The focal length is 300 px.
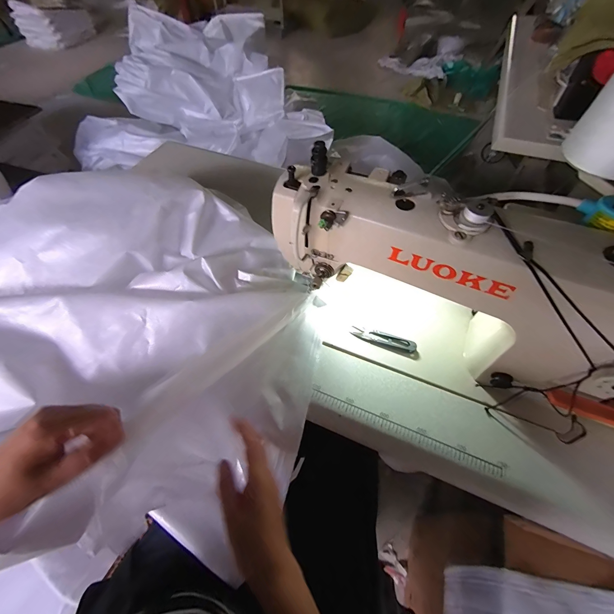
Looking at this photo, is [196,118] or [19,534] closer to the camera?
[19,534]

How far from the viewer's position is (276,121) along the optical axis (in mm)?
1493

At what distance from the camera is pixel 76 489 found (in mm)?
254

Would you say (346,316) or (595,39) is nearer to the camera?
(346,316)

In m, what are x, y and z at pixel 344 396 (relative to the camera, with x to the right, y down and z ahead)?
(0.054, 0.129, 0.430)

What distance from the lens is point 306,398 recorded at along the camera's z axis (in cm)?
43.2

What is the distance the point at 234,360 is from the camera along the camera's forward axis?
369 mm

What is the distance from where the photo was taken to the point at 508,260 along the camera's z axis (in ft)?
0.94

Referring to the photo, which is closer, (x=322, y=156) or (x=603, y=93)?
(x=322, y=156)

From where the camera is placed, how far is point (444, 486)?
97.3 cm

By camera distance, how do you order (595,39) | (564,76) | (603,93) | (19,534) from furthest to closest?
(564,76), (595,39), (603,93), (19,534)

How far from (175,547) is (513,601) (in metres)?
0.53

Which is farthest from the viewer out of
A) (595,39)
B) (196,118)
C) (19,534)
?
(196,118)

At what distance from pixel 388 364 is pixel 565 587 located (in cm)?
46.3

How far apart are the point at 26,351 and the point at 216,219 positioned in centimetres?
32.7

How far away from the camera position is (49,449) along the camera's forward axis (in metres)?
0.23

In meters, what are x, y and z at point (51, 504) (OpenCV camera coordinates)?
(-0.216, 0.167, 0.252)

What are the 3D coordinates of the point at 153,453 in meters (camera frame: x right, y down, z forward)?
(-0.154, 0.147, 0.299)

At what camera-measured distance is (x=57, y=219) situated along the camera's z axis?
0.46 metres

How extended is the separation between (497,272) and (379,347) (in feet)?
0.71

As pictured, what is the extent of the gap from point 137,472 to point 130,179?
426 mm

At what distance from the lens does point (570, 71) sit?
884mm

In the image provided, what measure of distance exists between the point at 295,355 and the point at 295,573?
0.806 ft
